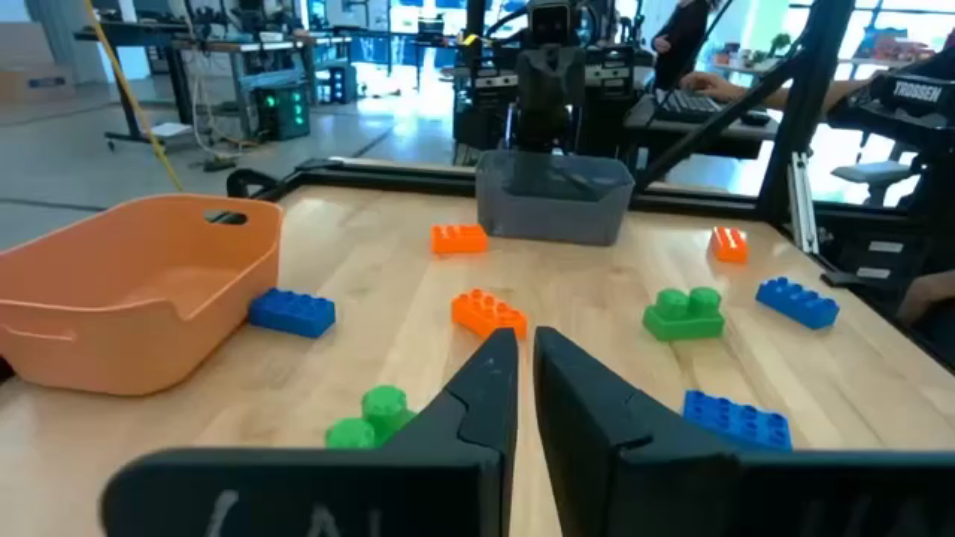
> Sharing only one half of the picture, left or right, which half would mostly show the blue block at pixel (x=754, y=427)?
right
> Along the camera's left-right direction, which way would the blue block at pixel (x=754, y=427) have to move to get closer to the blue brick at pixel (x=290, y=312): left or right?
left
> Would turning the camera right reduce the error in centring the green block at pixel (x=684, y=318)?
yes
